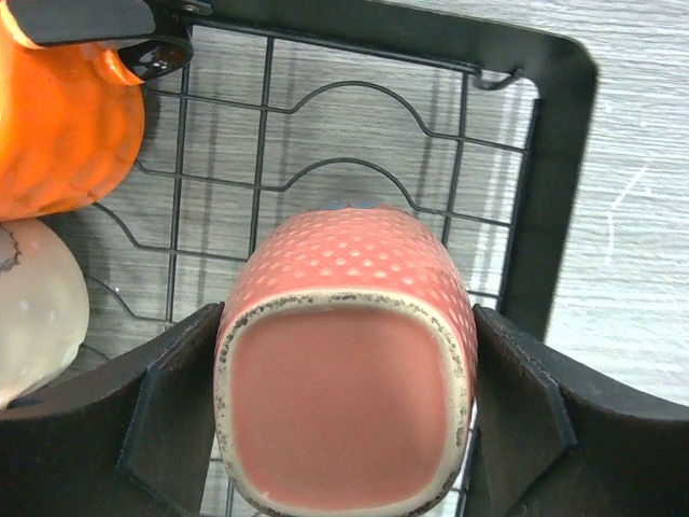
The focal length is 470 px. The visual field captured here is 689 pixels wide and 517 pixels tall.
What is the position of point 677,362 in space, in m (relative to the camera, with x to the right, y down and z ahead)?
(0.191, 0.060, 0.259)

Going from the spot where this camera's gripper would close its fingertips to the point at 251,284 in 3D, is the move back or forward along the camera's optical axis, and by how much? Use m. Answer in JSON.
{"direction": "back", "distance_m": 0.046}

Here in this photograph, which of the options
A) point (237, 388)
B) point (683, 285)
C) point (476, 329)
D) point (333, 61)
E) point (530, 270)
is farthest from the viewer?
point (683, 285)

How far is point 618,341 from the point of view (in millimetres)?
257

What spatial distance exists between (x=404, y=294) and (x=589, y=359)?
21.3 centimetres

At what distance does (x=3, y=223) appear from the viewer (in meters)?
0.19

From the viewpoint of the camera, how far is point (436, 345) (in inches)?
3.72

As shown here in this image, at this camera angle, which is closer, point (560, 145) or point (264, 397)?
point (264, 397)

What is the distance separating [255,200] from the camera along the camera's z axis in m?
0.24

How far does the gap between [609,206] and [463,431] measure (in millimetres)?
198

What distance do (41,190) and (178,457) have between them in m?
0.11

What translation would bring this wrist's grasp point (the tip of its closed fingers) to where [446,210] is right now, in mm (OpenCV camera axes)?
(52, -44, 92)

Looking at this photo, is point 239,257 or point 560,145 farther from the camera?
point 239,257

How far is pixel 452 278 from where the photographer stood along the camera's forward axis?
0.385 feet

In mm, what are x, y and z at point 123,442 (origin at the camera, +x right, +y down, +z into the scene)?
(-38, 31, 79)

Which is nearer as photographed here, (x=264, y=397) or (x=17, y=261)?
(x=264, y=397)

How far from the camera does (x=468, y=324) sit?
11.0 centimetres

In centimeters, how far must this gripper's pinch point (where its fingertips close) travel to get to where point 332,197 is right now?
10.4

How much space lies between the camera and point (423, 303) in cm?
9.4

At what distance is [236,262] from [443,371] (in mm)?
169

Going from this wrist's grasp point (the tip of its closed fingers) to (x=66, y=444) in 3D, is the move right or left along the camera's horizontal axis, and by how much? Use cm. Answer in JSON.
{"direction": "left", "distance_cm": 3.9}

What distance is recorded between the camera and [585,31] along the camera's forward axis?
0.23 m

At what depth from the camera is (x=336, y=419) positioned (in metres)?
0.10

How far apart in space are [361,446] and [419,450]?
0.041ft

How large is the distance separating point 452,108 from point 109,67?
0.15 m

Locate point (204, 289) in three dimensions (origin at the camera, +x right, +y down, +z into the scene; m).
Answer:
(-0.074, 0.016, 0.247)

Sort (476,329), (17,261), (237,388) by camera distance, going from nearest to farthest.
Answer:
(237,388), (476,329), (17,261)
